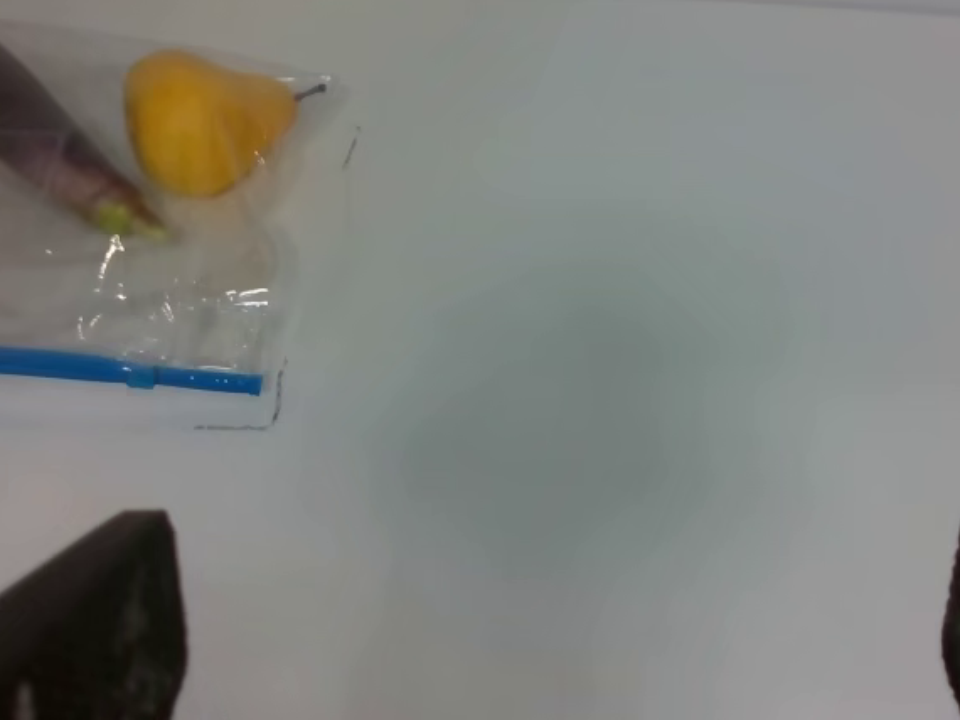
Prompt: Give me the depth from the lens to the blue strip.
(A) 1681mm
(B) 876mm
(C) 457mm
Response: C

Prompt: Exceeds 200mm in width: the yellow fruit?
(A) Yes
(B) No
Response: B

